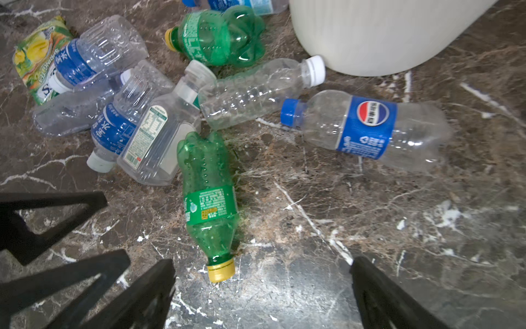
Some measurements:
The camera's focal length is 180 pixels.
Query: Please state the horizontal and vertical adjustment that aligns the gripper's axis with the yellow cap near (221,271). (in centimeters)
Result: 4.3 cm to the left, 10.2 cm down
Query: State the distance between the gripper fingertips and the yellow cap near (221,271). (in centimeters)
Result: 13.1 cm
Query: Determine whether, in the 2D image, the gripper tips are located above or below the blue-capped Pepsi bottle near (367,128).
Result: below
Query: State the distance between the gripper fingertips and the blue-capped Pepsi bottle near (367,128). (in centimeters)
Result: 15.1 cm
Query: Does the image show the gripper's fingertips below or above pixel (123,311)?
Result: above
